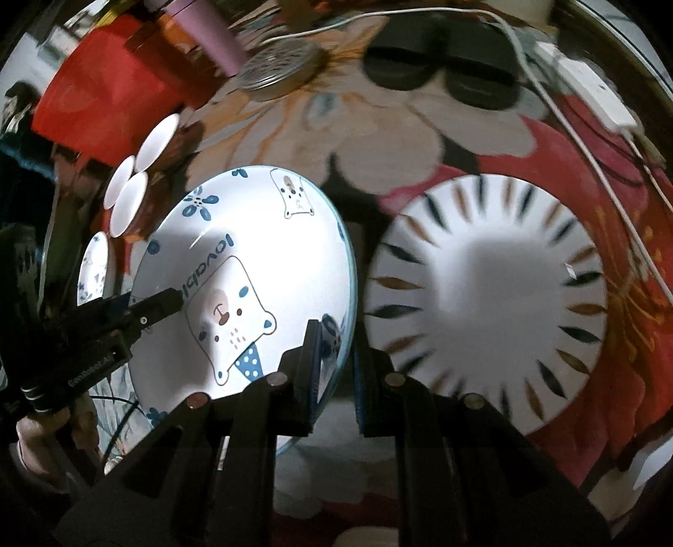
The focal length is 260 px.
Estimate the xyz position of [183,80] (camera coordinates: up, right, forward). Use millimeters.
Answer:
(336, -266, 311)

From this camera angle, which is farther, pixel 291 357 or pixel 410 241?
pixel 410 241

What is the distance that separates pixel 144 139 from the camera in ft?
1.291

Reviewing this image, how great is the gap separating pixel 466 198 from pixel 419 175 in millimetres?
54

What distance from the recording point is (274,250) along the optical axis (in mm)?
152

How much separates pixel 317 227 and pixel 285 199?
1.18 inches

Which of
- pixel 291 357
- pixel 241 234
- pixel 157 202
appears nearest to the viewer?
pixel 291 357

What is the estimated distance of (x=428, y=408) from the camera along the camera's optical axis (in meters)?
0.060

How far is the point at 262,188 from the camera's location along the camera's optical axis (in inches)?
6.00

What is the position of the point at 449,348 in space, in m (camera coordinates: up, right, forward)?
(-0.059, 0.086, 0.170)

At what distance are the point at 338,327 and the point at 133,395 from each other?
1.258 ft

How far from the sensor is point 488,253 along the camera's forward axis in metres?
0.176

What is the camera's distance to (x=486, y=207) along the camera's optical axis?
17.7 cm

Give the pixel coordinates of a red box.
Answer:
(105, 84)

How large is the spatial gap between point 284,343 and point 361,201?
0.481 feet

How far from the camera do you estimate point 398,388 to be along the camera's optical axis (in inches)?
2.75

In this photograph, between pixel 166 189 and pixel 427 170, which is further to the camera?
pixel 166 189

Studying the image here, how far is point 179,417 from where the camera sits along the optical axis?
5.4 cm
